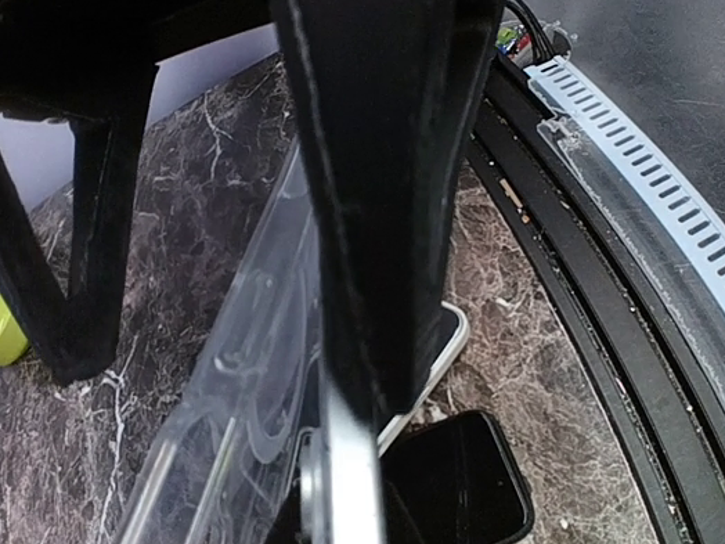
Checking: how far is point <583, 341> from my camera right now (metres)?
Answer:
Roughly 0.246 m.
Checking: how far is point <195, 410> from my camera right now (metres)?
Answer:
Roughly 0.315 m.
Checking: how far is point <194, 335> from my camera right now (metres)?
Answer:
Roughly 0.355 m.
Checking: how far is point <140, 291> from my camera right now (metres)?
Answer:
Roughly 0.410 m.
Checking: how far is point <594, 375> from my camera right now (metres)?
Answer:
Roughly 0.233 m.
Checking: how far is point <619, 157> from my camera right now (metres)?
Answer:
Roughly 0.293 m.
